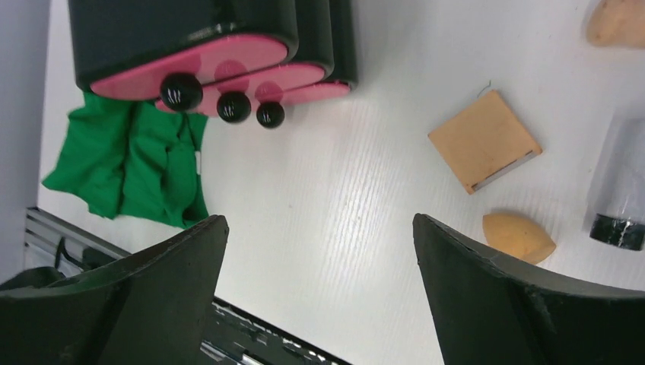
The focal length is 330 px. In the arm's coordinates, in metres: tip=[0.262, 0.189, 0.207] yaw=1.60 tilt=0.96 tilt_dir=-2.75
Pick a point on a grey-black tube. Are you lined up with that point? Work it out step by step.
Grey-black tube: pixel (620, 190)
Spot straight below the gripper: (407, 198)
Gap right in the picture ≈ 0.155 m
Gap up in the picture ≈ 0.011 m
Picture right, in the arm's axes = (cos(yaw), sin(yaw)) = (cos(1.60), sin(1.60)) = (-0.029, 1.000)
Picture up, in the arm's axes = (-sin(yaw), cos(yaw)) = (-1.000, -0.029)
Move = gap right · picture right + gap up · picture up = 0.155 · (-0.029, 1.000) + 0.011 · (-1.000, -0.029) = (-0.015, 0.155) m
Target = tip + move = (0.262, 0.189) + (-0.015, 0.155) = (0.247, 0.344) m
Distance to move = √((-0.015)² + 0.155²) = 0.156 m
Lined up (within 0.02 m)? 0.156 ≥ 0.02, so no
